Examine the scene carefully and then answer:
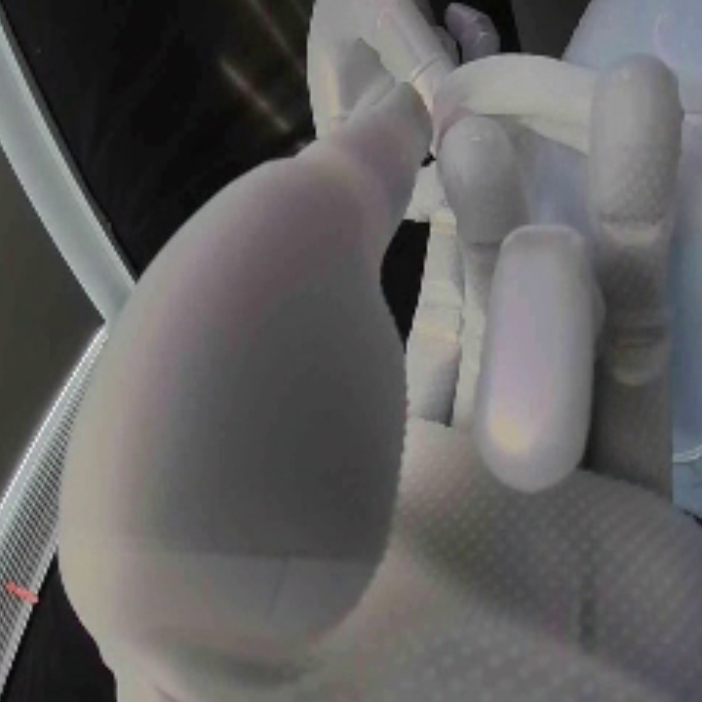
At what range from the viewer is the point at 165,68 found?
95.3 cm

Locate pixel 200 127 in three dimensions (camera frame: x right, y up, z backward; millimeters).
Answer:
(-458, 513, -1047)

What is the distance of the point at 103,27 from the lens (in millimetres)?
895

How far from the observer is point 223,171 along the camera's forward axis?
1.12 m

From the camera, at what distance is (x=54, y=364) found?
1.09 meters

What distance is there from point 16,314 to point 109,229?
0.44m

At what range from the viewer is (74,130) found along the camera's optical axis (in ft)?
3.60

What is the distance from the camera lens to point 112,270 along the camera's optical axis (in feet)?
4.29

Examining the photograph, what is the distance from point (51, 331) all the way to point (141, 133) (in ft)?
1.95

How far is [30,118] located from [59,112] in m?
0.11

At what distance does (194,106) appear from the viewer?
39.84 inches

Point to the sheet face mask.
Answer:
(539,86)

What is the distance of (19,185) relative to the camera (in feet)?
3.22

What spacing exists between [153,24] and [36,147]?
55.3 centimetres

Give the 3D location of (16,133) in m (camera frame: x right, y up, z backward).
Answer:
(-1.107, 0.493, -0.943)
